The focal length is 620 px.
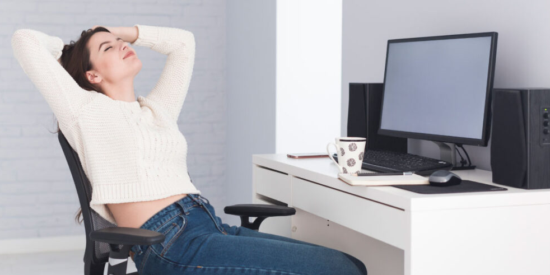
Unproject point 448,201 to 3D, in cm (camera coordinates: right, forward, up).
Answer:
(37, 131, -14)

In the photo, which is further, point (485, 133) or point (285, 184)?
point (285, 184)

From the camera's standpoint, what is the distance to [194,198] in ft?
5.57

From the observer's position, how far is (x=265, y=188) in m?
2.18

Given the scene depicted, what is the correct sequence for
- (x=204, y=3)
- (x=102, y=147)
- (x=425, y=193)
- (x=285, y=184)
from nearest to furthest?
(x=425, y=193) < (x=102, y=147) < (x=285, y=184) < (x=204, y=3)

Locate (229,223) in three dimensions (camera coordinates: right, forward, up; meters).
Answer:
(-0.29, 3.96, -0.55)

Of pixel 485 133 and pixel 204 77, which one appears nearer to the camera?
pixel 485 133

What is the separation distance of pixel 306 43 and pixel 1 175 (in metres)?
1.95

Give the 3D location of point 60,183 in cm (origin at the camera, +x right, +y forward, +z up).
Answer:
(-129, 373, -28)

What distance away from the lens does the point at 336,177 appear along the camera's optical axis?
1.65m

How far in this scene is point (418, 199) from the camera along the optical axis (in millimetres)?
1291

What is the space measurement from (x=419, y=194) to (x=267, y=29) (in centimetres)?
213

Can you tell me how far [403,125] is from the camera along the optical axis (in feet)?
6.63

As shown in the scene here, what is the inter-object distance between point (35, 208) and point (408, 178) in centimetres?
283

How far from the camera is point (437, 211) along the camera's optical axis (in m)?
1.30

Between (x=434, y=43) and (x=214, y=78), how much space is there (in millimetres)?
2287

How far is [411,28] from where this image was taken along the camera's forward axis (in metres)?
2.25

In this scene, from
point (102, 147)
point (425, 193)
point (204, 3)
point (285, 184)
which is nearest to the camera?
point (425, 193)

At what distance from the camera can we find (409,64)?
1999 mm

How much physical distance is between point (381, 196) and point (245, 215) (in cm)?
58

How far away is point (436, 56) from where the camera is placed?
1.87 m

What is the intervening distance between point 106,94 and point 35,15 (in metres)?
2.05

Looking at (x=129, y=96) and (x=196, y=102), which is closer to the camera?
(x=129, y=96)
